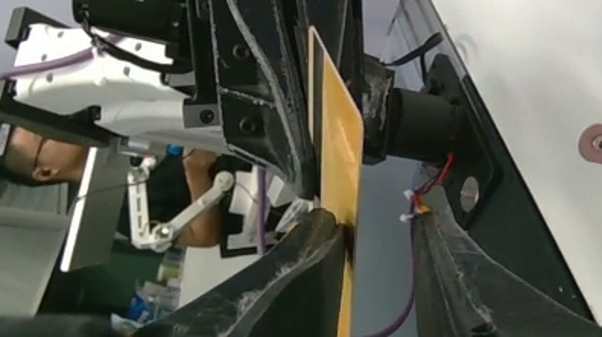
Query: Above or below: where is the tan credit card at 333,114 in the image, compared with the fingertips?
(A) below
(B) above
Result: B
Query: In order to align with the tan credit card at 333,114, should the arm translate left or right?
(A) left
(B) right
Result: A
